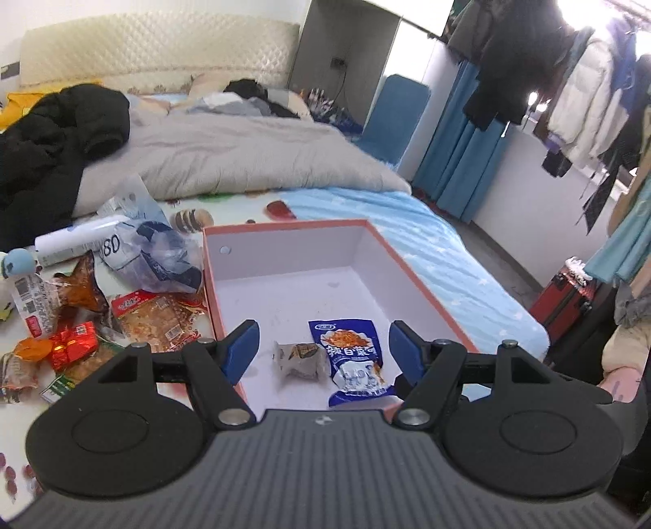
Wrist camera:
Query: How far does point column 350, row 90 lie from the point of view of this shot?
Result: 1863mm.
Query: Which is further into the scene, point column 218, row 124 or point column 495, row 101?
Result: Point column 495, row 101.
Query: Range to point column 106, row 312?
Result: 381mm.
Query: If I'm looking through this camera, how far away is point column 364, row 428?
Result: 56mm.
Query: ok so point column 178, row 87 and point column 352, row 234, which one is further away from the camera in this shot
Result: Point column 178, row 87.
